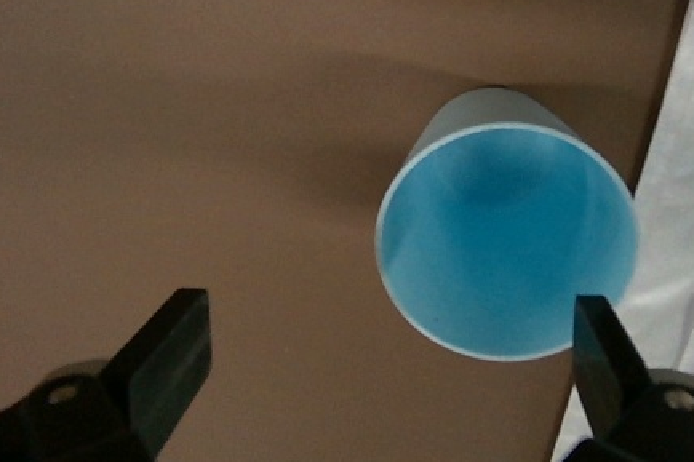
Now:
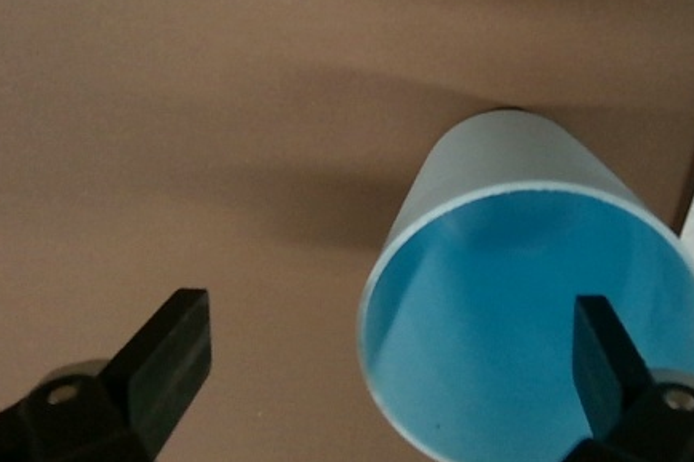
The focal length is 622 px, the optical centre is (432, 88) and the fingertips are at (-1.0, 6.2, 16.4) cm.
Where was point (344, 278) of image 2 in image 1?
[358, 230]
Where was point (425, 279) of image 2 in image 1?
[426, 220]
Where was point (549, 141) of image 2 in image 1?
[527, 113]
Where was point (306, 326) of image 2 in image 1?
[325, 271]
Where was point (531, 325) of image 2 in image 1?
[511, 258]
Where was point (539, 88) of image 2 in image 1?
[519, 70]
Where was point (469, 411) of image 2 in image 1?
[459, 309]
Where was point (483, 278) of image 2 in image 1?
[472, 225]
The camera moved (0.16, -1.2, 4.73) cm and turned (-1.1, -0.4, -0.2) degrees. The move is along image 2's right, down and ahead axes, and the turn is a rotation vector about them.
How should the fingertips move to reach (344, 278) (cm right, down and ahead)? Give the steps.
Same point in image 1: (358, 230)
Lens distortion: small
Corrected for the turn = (358, 230) rotated by (1.1, 0.4, 0.2) degrees = (362, 217)
Parallax in y = 217 − 278 = -61 px
Pixels from centre = 217 − 88 = 129 px
Depth = (focal length × move down − pixels from centre × move ahead) ÷ parallax = (622 × (-1.2) − 129 × 4.73) ÷ (-61) = (-746.4 − 610.17) ÷ (-61) = -1356.57 ÷ (-61) = 22.2 cm
Right of the camera = (x − centre x) × depth ÷ focal length = (344 − 432) × 22.2 ÷ 622 = -3.1 cm
Down from the camera = (y − centre y) × depth ÷ focal length = (278 − 88) × 22.2 ÷ 622 = 6.8 cm
Offset = (right, down, depth) − fingertips = (-3.1, 6.8, 22.2) − (-1.0, 6.2, 16.4) = (-2.1, 0.6, 5.8) cm
Would closing now pinch that exact spot? no
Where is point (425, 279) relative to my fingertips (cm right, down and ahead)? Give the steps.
Same point in image 1: (426, 220)
Lens distortion: small
Corrected for the turn = (426, 220) rotated by (1.1, 0.4, 0.2) degrees = (430, 208)
Parallax in y = 208 − 279 = -71 px
Pixels from centre = 208 − 88 = 120 px
Depth = (focal length × move down − pixels from centre × move ahead) ÷ parallax = (622 × (-1.2) − 120 × 4.73) ÷ (-71) = (-746.4 − 567.6) ÷ (-71) = -1314 ÷ (-71) = 18.5 cm
Right of the camera = (x − centre x) × depth ÷ focal length = (425 − 432) × 18.5 ÷ 622 = -0.2 cm
Down from the camera = (y − centre y) × depth ÷ focal length = (279 − 88) × 18.5 ÷ 622 = 5.7 cm
Offset = (right, down, depth) − fingertips = (-0.2, 5.7, 18.5) − (-1.0, 6.2, 16.4) = (0.8, -0.5, 2.1) cm
Would closing now pinch that exact spot? no
